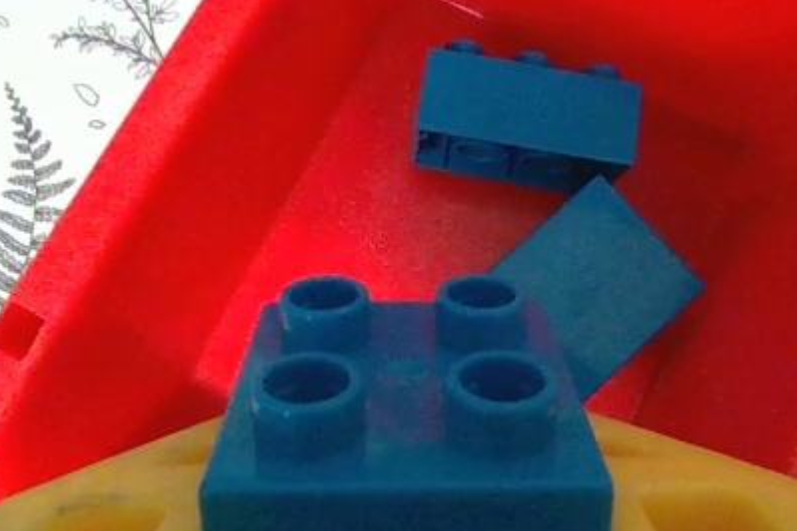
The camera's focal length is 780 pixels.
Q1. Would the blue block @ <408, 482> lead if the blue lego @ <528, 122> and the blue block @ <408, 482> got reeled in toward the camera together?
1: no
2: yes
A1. 2

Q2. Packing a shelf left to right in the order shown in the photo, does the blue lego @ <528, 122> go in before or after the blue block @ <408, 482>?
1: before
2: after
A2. 2

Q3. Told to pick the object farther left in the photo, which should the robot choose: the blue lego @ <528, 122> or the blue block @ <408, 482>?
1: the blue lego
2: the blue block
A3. 2

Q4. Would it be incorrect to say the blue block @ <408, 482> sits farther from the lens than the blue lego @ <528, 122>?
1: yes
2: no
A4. 1

